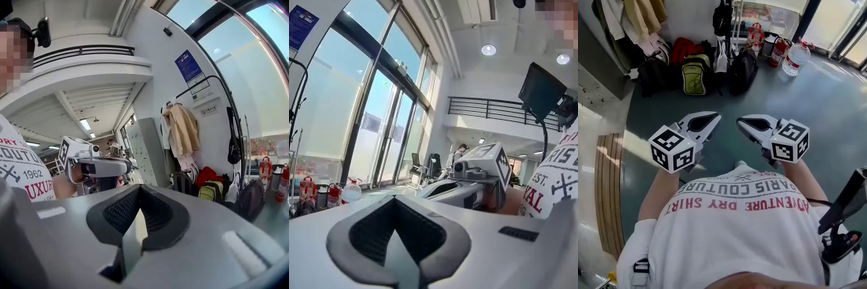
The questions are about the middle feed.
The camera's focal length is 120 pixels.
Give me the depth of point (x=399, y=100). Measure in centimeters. Its depth is about 196cm.
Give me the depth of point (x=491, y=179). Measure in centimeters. Its depth is about 19cm.
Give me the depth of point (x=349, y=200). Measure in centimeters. Its depth is about 111cm.
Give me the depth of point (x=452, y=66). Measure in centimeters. Its depth is about 355cm.
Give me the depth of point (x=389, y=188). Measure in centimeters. Its depth is about 247cm.
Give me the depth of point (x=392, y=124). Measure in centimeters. Its depth is about 200cm.
